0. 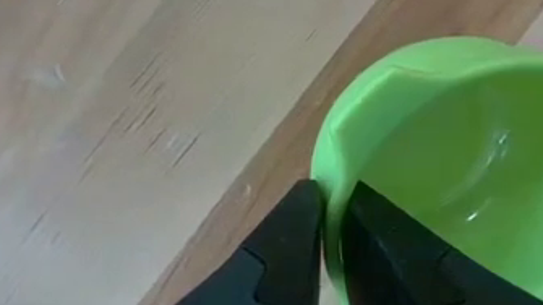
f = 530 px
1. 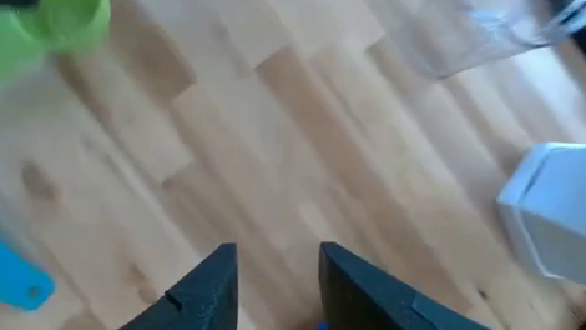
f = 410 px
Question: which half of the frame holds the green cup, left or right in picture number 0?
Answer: right

